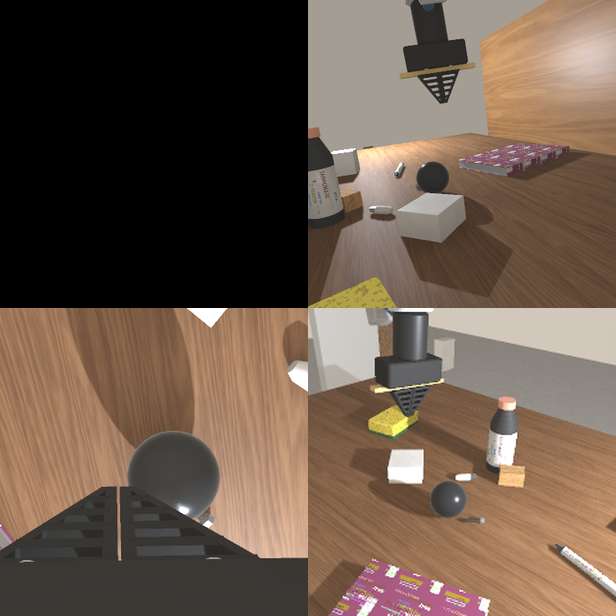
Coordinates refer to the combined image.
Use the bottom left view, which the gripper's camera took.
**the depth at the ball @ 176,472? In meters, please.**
It's 0.236 meters away.

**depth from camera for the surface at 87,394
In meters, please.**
Roughly 0.267 meters from the viewpoint.

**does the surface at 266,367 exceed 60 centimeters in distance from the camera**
no

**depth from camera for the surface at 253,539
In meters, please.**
The depth is 0.322 meters.

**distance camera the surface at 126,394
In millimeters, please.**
It's roughly 268 millimeters from the lens.

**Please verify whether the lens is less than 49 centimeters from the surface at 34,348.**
yes

